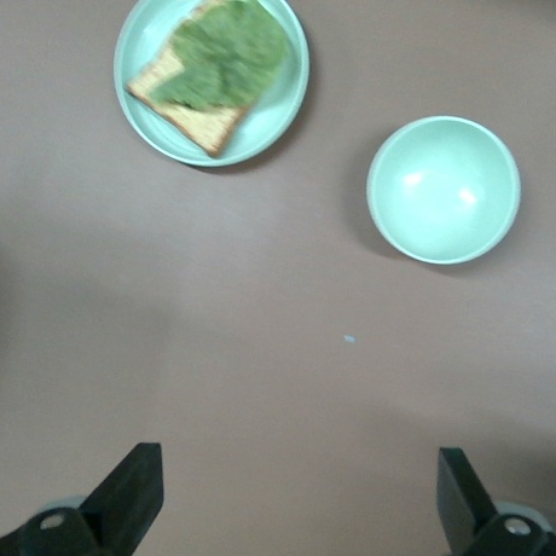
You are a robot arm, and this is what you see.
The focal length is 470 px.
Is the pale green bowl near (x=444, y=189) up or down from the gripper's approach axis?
up
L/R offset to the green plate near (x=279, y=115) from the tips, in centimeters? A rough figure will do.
left 4 centimeters
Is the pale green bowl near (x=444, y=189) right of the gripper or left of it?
right
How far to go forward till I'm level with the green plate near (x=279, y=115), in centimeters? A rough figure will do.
~34 centimeters
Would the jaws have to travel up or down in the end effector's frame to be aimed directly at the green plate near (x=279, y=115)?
up
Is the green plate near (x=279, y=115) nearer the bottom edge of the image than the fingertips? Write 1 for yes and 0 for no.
0
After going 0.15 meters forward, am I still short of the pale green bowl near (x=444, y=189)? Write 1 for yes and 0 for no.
1
